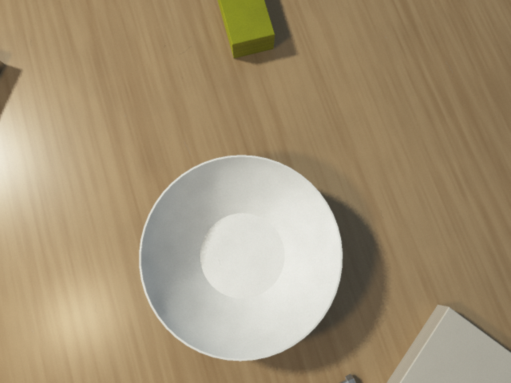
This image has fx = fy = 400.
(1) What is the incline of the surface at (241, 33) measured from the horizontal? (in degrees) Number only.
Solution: 0
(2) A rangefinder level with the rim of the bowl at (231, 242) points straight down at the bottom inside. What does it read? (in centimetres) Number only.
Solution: 3.6
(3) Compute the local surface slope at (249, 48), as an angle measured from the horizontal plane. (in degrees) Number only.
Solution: 90
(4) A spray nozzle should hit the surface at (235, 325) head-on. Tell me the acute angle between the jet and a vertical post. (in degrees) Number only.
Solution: 45
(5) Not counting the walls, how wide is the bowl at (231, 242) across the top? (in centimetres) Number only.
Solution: 12.5
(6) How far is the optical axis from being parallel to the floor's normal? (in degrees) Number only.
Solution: 11
